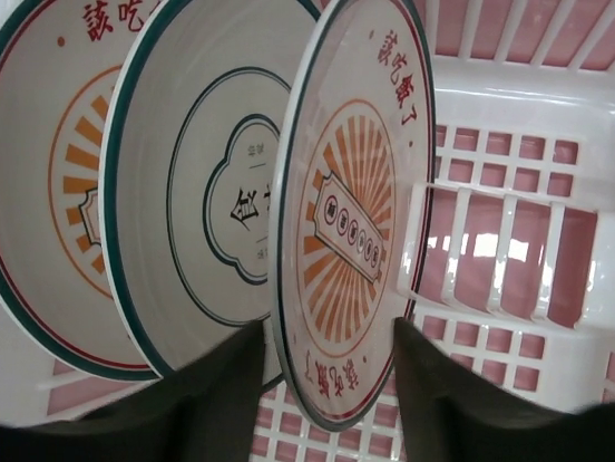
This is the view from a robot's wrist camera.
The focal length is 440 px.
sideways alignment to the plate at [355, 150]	right by 10 mm
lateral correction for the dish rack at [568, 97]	right
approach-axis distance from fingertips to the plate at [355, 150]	71 mm
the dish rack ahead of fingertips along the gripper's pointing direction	163 mm
